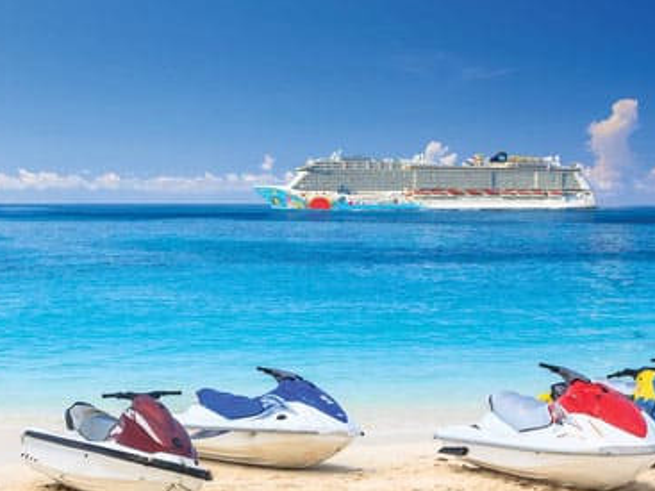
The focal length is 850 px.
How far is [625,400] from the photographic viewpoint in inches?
317

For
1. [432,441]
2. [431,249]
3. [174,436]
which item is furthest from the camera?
[431,249]

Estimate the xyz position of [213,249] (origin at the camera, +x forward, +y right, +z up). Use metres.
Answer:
(60.99, -8.35, -0.30)

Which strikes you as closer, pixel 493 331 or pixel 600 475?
pixel 600 475

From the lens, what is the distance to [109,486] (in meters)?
6.98

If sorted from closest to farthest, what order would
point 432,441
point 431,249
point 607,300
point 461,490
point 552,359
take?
point 461,490
point 432,441
point 552,359
point 607,300
point 431,249

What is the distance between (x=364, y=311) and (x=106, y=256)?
29.5m

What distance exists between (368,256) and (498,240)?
2229 cm

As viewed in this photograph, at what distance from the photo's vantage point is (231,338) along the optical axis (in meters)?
20.6

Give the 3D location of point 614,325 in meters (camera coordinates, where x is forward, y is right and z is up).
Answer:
(24.29, 7.86, -2.27)

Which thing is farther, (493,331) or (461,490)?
(493,331)

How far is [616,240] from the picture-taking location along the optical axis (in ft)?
254

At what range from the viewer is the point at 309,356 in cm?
1836

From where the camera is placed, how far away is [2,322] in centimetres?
2195

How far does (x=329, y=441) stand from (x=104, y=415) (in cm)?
239

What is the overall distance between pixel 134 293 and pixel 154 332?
9.76 meters

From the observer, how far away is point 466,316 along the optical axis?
25.4m

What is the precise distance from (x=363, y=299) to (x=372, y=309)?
10.1 ft

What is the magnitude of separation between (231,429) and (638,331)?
54.9 feet

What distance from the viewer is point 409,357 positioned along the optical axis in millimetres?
18093

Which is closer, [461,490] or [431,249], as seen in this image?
[461,490]

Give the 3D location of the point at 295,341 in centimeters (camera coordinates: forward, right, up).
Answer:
(2024, -79, -233)

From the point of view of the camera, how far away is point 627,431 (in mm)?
7866
